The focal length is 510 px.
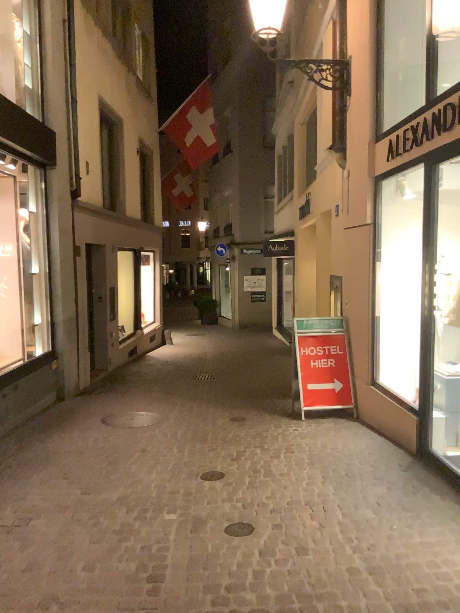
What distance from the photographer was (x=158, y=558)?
9.50 ft

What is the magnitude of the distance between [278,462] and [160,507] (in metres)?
1.22

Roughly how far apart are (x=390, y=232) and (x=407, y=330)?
900 mm

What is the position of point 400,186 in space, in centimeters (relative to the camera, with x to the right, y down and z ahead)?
(149, -99, 444)

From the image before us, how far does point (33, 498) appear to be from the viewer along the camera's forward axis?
3717 millimetres

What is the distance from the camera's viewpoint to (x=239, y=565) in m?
2.80

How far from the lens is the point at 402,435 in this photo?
4465mm

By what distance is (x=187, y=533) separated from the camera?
3174 mm

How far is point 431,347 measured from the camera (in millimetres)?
4133

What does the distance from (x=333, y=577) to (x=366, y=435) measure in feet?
7.94

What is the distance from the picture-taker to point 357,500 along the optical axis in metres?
3.56

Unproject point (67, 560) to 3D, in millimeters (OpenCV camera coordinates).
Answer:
(-913, 1469, 2871)

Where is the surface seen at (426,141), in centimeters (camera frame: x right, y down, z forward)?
(157, -126, 405)

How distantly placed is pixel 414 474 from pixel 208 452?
1788 mm

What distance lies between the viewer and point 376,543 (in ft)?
9.80

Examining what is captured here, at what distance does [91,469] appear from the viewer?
4.29 metres
